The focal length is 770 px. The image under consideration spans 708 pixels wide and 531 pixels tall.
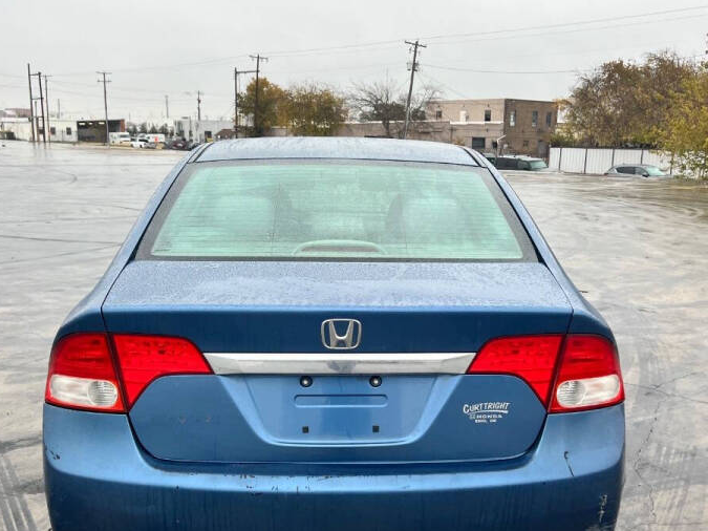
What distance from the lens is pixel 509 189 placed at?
3.31 metres

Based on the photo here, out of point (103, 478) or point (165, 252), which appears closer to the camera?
point (103, 478)

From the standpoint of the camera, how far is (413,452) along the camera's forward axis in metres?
2.17

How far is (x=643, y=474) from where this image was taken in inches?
149

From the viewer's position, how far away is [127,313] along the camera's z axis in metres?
2.19

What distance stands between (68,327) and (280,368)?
650 millimetres

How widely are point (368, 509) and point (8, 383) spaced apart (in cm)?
367

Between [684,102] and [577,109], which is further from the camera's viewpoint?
[577,109]

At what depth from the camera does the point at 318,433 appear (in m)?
2.15

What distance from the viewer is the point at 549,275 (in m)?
2.58

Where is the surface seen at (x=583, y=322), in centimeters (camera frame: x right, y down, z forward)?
(69, 17, 230)

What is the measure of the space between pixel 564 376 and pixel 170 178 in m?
1.85

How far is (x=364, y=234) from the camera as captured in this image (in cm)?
285

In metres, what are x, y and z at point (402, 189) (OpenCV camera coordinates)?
(0.20, -0.31, 3.15)

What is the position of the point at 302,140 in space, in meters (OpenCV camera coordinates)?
(-0.25, -0.61, 3.82)

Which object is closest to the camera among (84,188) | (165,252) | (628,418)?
(165,252)

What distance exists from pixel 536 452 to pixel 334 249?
0.98 m

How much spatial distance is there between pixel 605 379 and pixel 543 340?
26cm

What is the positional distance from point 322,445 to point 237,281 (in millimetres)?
574

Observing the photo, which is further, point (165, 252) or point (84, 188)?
point (84, 188)

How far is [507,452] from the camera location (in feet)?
7.29

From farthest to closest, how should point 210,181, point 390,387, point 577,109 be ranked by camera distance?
point 577,109 → point 210,181 → point 390,387

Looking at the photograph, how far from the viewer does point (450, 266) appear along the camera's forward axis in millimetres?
2601
